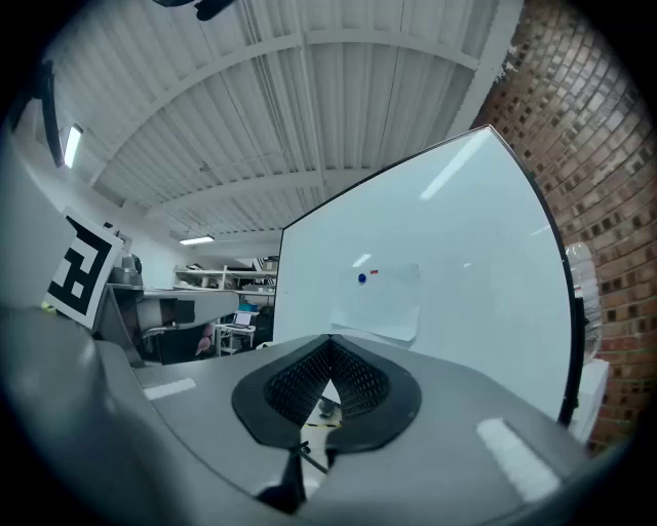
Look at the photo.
Where in the image can you see any sheet?
(390, 301)
Point (274, 173) is how far from the camera (m)?
Estimated at 1.943 m.
